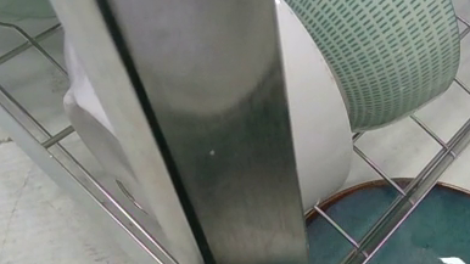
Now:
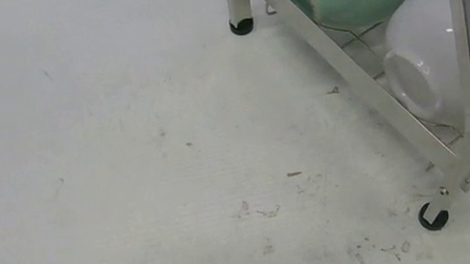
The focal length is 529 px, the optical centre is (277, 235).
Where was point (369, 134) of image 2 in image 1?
[82, 222]
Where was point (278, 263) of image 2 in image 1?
out of view
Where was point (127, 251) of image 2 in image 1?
out of view
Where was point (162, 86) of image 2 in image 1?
out of view
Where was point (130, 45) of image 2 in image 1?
out of view
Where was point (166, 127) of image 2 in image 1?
out of view
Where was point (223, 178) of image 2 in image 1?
out of view
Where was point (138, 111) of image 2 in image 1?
out of view
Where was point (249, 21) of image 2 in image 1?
out of view
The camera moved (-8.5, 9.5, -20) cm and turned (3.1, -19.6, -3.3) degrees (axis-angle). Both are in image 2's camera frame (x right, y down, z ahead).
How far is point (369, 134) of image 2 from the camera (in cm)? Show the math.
Match in image 1: (82, 222)
Lens distortion: small
With the camera's turn undone = (82, 222) rotated by (-3.1, 19.6, 3.3) degrees = (271, 245)
Shift in y = 245 - 134 = 111 px
Pixels from centre = 245 - 235 = 10 px
Depth = (focal length * move down - pixels from centre * move ahead) / shift = (529 * 9.5 - 10 * (-20)) / 111 = (5025.5 - (-200)) / 111 = 5225.5 / 111 = 47.1 cm
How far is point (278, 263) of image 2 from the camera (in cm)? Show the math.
Match in image 1: out of view, so can't triangulate
Depth by eye ~ 42.7 cm
